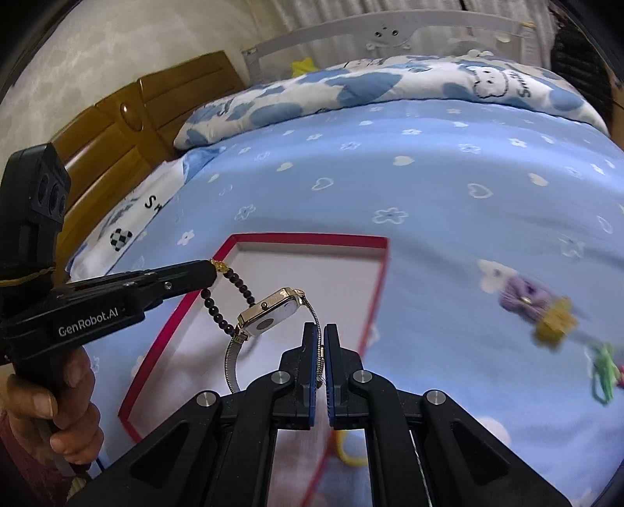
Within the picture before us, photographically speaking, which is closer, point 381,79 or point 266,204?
point 266,204

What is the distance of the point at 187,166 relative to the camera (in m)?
0.680

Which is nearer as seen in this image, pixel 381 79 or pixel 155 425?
pixel 155 425

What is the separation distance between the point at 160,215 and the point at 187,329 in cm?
49.0

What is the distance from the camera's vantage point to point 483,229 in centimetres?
22.0

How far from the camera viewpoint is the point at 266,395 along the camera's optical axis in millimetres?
65

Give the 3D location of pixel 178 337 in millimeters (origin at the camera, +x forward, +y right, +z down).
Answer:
(241, -163, 82)

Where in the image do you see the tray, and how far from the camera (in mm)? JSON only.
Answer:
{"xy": [163, 335], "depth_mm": 225}

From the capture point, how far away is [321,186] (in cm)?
37.1

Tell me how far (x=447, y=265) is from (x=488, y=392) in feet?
0.414

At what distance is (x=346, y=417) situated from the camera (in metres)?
0.060

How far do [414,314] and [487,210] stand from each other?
6.90 inches

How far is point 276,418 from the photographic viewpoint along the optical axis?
0.199 ft

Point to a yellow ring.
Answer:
[351, 451]

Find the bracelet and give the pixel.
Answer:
[214, 310]

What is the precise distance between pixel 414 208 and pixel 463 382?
0.210 metres

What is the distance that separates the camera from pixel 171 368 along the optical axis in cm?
21.9

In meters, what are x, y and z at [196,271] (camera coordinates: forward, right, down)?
(0.144, -0.078, 0.002)

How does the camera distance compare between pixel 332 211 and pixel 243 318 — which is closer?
pixel 243 318

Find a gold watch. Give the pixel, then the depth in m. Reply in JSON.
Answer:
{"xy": [268, 312], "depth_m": 0.122}

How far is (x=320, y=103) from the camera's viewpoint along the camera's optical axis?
27.62 inches
